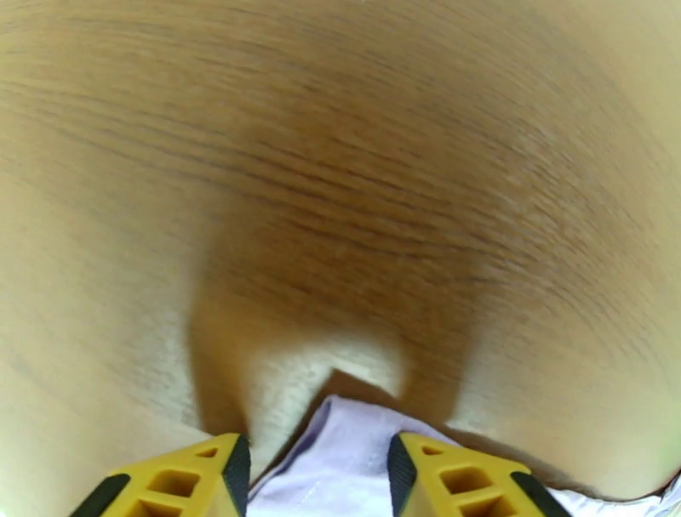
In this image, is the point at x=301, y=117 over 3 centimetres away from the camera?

yes

